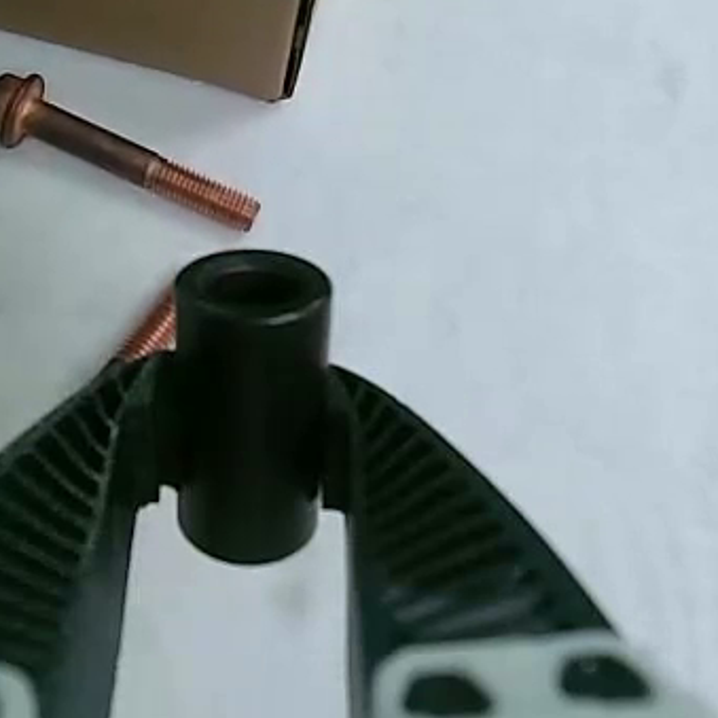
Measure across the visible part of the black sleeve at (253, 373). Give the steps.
Actual span: about 4.4 cm
Endpoints: (247, 564), (257, 251)
Apparent span = sqrt((257 - 247)^2 + (564 - 251)^2) = 313 px
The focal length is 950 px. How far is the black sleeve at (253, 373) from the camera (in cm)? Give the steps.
Depth = focal length * actual span / apparent span = 950 * 4.4 / 313 = 13.4 cm
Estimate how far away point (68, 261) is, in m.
0.245
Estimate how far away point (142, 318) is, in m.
0.241
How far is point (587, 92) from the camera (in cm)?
27.5
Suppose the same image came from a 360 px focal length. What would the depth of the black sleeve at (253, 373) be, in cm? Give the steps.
Depth = focal length * actual span / apparent span = 360 * 4.4 / 313 = 5.1 cm
